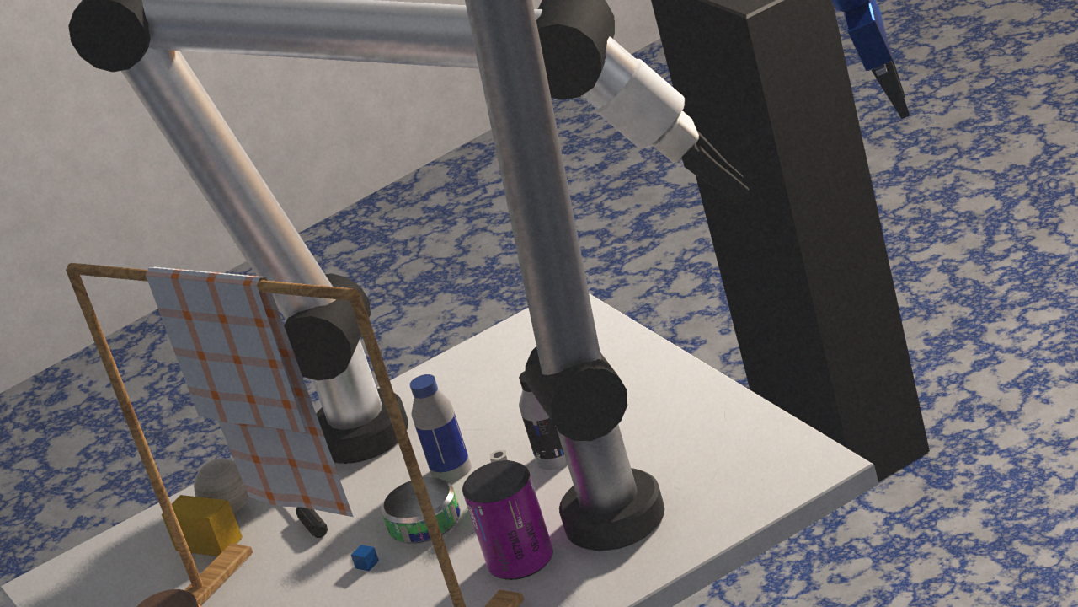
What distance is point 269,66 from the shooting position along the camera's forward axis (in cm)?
551.9

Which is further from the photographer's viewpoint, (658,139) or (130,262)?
(130,262)

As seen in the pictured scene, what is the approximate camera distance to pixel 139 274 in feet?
8.312

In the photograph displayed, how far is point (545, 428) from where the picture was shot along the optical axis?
2810 millimetres

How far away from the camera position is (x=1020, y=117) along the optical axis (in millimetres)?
5269

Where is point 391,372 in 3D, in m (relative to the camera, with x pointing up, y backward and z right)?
(-0.138, -5.021, -0.298)

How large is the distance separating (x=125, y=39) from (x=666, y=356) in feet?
2.459

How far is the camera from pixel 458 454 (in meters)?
2.860

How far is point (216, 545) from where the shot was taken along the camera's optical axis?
112.12 inches

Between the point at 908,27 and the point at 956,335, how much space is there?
1.385 metres

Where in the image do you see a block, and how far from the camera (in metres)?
(205,524), 2.836 metres

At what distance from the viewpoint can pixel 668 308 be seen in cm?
495.5

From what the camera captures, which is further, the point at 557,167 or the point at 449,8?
the point at 449,8

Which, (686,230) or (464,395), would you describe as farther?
(686,230)

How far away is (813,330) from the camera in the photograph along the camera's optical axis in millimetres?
4104

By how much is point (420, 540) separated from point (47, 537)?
2203mm

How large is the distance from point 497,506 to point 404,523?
182 millimetres

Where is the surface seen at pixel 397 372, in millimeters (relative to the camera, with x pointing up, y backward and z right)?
(-138, -5014, -284)

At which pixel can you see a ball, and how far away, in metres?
(221,483), 2.893 metres
